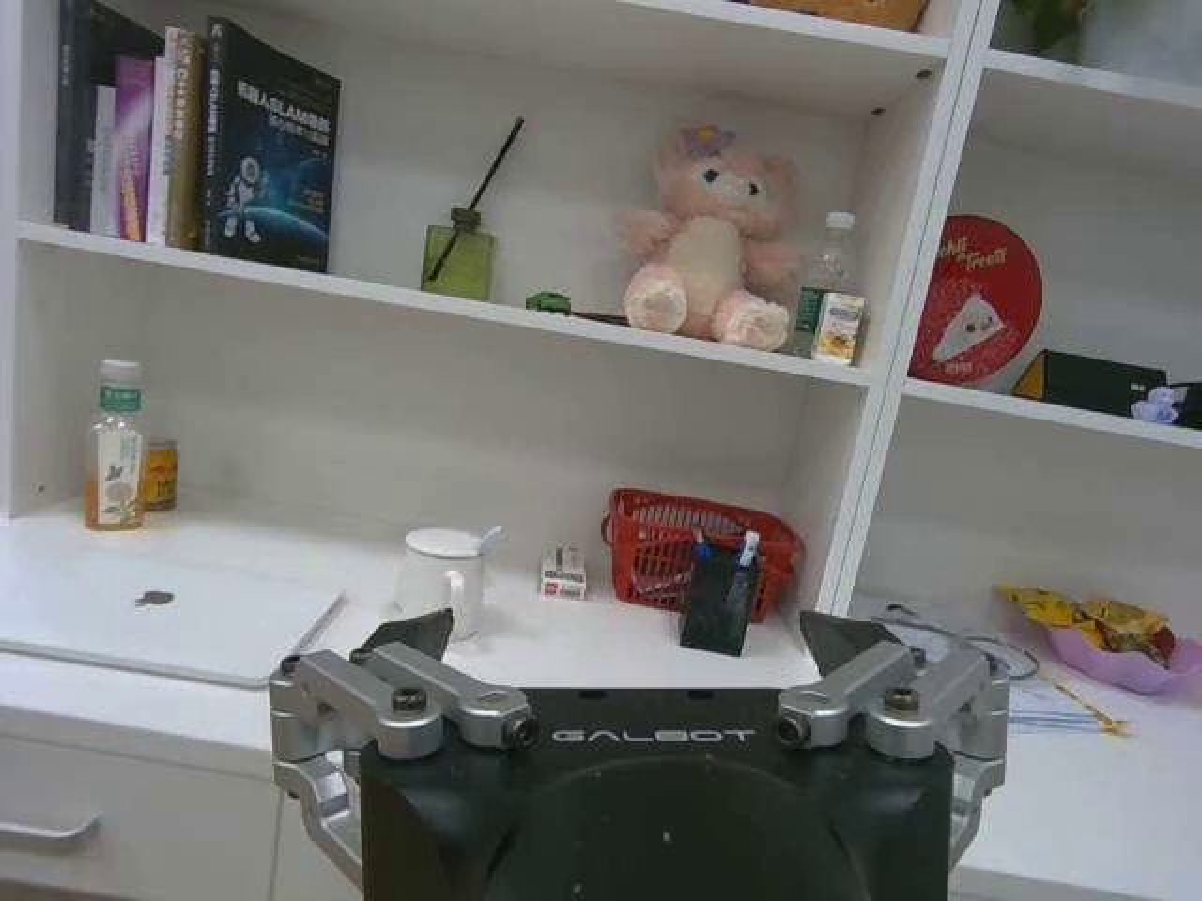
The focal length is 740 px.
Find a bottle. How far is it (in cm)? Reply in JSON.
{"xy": [115, 436], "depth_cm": 85.1}
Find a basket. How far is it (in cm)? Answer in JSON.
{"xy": [648, 526], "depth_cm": 89.3}
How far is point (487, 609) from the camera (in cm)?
84.7
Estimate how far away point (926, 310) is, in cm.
94.5
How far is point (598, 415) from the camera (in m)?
1.057
